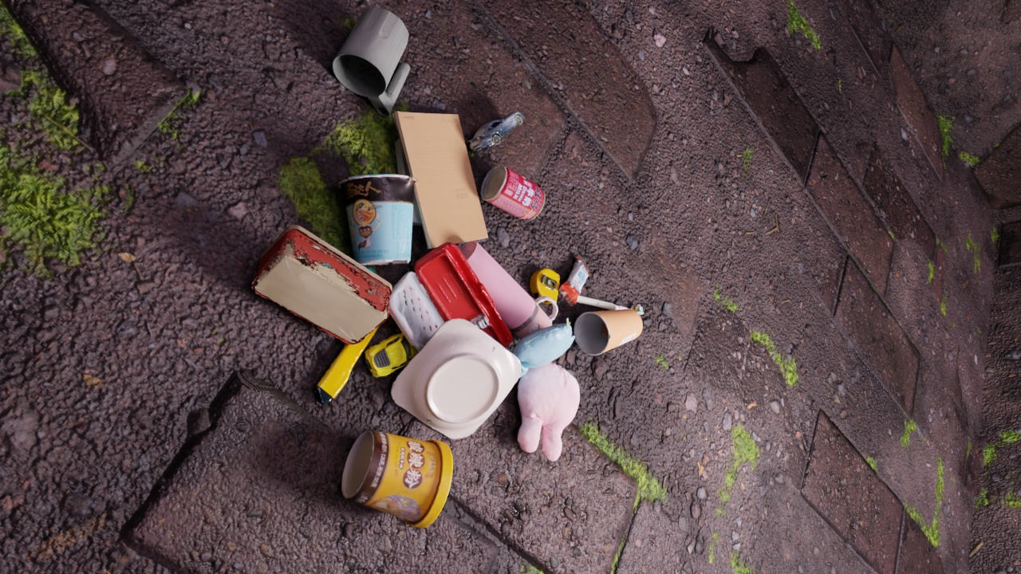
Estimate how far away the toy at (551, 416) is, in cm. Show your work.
Edge pixels: (551, 362), (551, 461)
Real span across the line of sight ≈ 16.3 cm
Span in the image = 461 - 362 = 99 px
Focal length ≈ 730 px
Depth = focal length * real span / span in the image = 730 * 16.3 / 99 = 120.2 cm
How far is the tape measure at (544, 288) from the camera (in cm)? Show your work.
Edge pixels: (552, 269), (552, 300)
Real span across the line of sight ≈ 5.4 cm
Span in the image = 300 - 269 = 31 px
Depth = focal length * real span / span in the image = 730 * 5.4 / 31 = 127.2 cm
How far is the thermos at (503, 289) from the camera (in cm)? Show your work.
Edge pixels: (473, 241), (530, 333)
Real span across the line of sight ≈ 17.5 cm
Span in the image = sqrt((530 - 473)^2 + (333 - 241)^2) = 108 px
Depth = focal length * real span / span in the image = 730 * 17.5 / 108 = 118.3 cm
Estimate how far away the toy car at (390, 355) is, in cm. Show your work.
Edge pixels: (370, 371), (414, 348)
Real span across the line of sight ≈ 7.3 cm
Span in the image = sqrt((414 - 370)^2 + (371 - 348)^2) = 50 px
Depth = focal length * real span / span in the image = 730 * 7.3 / 50 = 106.6 cm
